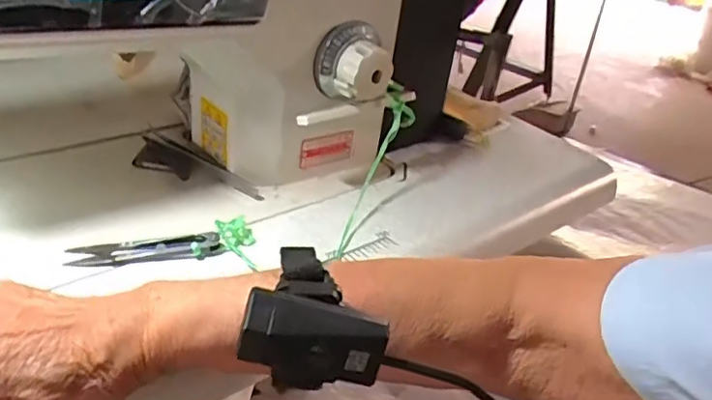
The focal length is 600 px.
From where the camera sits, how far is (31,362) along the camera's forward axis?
0.271 m

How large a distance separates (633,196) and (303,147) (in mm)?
585

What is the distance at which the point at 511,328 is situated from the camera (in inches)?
12.58

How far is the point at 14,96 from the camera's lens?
545 mm

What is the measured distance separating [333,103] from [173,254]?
0.163m

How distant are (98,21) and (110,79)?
8.37 inches

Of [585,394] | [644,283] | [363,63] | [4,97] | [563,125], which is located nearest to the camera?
[644,283]

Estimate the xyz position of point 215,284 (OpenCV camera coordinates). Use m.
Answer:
(-0.076, 0.046, 0.324)

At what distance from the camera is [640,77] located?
1609 mm

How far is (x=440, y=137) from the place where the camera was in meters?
0.563

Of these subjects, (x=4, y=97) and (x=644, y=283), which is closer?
(x=644, y=283)

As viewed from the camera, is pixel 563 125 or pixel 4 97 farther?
pixel 563 125

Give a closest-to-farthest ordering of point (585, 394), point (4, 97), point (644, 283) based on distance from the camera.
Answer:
point (644, 283) < point (585, 394) < point (4, 97)

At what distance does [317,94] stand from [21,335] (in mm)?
274

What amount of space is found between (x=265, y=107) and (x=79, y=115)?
0.209 meters

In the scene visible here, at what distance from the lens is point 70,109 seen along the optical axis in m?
0.557

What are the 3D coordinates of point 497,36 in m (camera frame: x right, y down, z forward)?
(0.240, -0.277, 1.017)

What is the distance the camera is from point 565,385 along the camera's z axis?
0.309 m

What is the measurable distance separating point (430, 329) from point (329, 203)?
19.1 cm

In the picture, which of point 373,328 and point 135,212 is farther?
point 135,212

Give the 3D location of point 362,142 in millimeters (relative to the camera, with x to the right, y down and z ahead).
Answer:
(5, -49, 516)

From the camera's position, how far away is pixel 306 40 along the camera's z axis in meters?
0.447

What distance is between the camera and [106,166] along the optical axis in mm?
499
